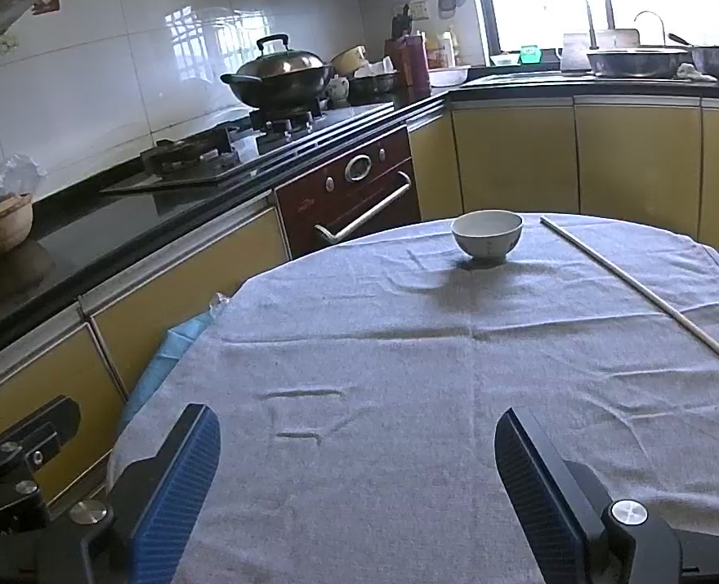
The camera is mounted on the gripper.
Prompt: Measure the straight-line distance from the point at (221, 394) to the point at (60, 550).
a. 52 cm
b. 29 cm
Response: a. 52 cm

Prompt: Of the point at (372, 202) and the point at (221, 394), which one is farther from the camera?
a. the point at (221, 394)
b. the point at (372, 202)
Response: b. the point at (372, 202)

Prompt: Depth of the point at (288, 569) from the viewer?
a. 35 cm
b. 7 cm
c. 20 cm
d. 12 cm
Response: a. 35 cm

